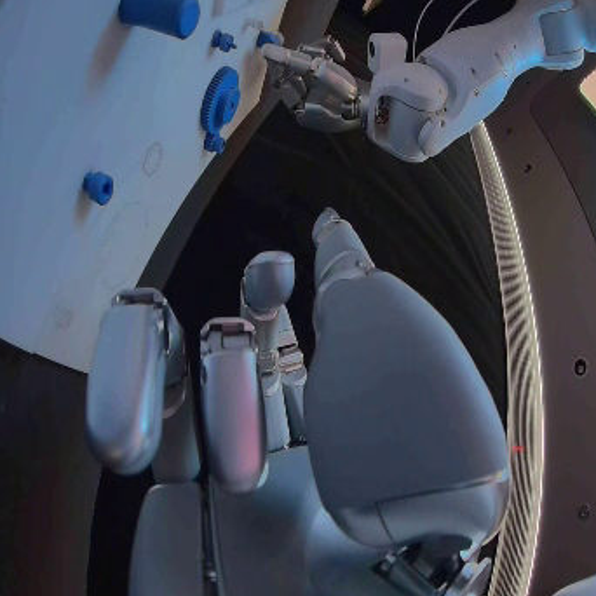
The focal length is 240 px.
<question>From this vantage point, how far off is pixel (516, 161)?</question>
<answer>Pixel (516, 161) sits about 139.6 cm away.</answer>
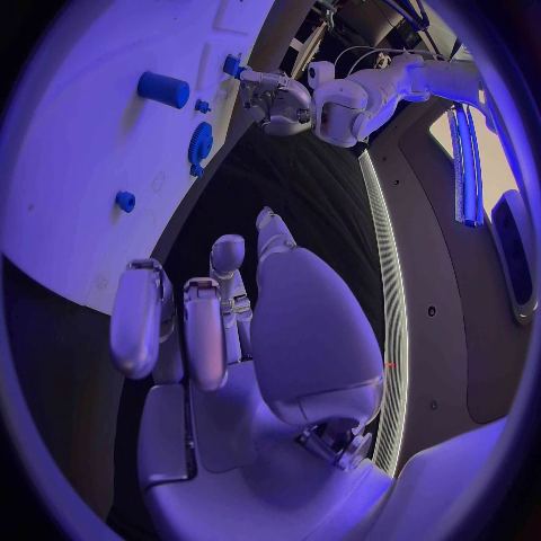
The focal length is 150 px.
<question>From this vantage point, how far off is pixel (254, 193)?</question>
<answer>Pixel (254, 193) sits about 69.9 cm away.</answer>
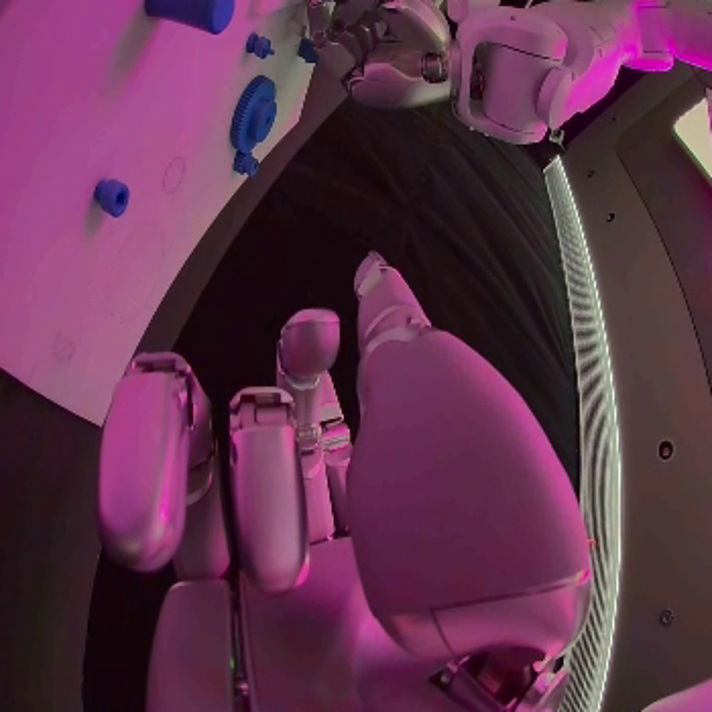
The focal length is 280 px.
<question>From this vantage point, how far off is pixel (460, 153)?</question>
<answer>Pixel (460, 153) sits about 121.0 cm away.</answer>
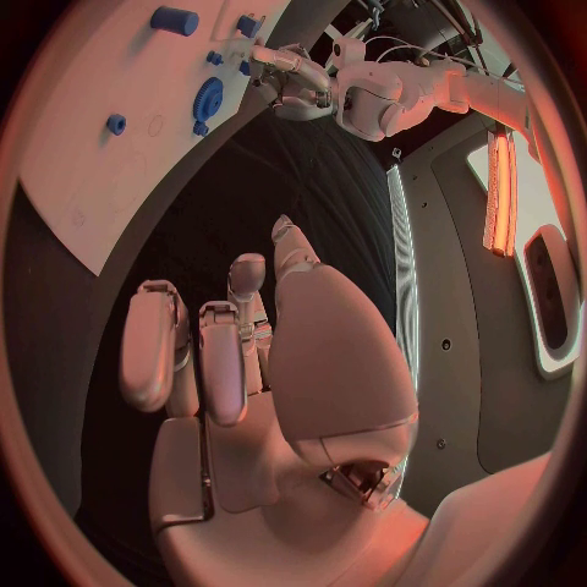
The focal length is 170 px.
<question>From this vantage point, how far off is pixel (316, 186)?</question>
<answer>Pixel (316, 186) sits about 88.3 cm away.</answer>
